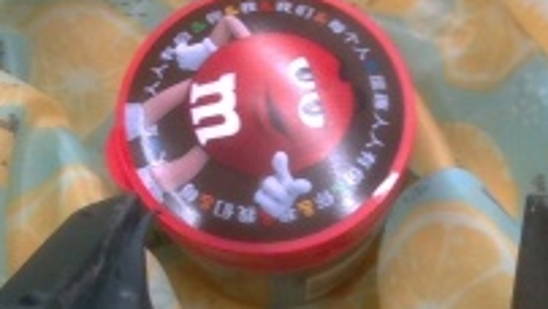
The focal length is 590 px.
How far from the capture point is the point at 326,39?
0.432 ft

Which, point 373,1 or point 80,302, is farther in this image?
point 373,1

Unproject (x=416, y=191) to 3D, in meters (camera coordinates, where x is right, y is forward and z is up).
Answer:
(0.036, 0.149, -0.009)

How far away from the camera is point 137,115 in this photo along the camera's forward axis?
12.7 centimetres

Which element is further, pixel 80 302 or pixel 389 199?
pixel 389 199

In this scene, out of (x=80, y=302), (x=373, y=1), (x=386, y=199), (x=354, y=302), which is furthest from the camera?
(x=373, y=1)

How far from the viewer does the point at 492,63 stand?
0.17m

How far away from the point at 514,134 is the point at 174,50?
0.10m

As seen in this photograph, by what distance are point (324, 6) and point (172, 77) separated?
3.8 centimetres

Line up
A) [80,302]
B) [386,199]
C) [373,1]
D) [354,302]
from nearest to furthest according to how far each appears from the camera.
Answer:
[80,302], [386,199], [354,302], [373,1]

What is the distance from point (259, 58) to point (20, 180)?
0.215ft

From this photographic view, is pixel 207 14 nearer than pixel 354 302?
Yes

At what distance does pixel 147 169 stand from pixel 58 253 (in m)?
0.05

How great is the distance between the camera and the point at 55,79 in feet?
0.62

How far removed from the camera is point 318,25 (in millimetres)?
133

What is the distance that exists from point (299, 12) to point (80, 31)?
9.0 cm

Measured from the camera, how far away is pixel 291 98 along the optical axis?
0.411 ft

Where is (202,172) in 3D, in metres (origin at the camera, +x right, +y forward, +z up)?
(-0.015, 0.121, -0.004)

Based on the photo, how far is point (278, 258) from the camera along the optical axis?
0.12m

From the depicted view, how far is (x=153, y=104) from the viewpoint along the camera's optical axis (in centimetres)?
12.7

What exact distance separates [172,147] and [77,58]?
8.6 cm

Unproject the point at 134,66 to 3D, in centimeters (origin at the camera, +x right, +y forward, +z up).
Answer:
(-3.1, 13.2, 1.9)

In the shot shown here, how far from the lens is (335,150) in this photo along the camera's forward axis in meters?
0.12
